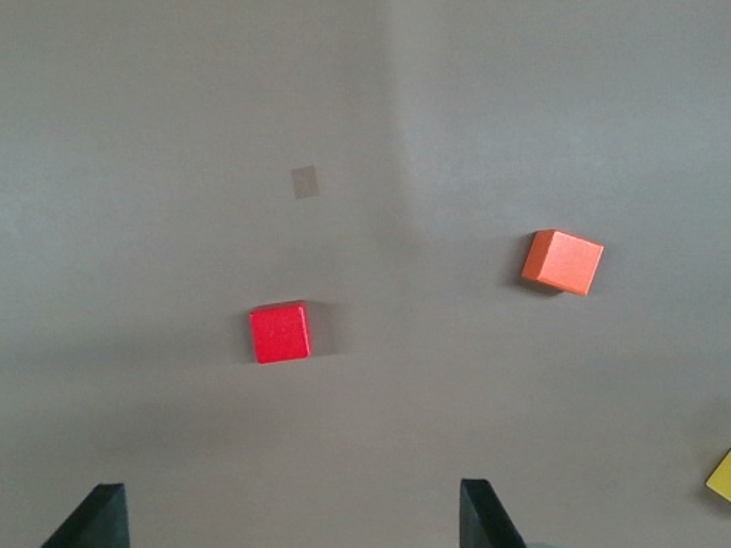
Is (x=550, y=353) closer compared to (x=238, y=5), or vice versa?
(x=238, y=5)

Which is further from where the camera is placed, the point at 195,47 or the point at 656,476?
the point at 656,476

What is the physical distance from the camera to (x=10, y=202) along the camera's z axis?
1.749ft

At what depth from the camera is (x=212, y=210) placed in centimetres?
54.6

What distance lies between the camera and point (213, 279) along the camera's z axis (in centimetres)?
55.1

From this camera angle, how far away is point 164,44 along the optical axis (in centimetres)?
53.3

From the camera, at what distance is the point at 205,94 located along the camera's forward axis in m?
0.539

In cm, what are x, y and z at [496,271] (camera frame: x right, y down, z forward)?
(13.0, -0.2, 56.8)

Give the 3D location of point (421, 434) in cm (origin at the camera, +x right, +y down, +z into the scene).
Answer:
(5.6, 16.3, 57.3)

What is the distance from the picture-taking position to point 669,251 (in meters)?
0.577

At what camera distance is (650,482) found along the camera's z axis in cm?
59.0

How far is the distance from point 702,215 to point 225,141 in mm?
478

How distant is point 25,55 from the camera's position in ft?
1.725

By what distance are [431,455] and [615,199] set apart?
316 millimetres

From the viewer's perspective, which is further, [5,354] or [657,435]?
[657,435]

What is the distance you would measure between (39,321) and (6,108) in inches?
8.34

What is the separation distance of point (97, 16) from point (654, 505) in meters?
0.744

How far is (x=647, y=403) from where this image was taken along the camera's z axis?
1.920 ft

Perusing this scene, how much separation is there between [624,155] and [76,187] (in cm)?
54.1

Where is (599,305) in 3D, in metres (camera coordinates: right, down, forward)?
(0.234, 0.031, 0.576)

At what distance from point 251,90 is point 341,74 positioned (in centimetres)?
8.9
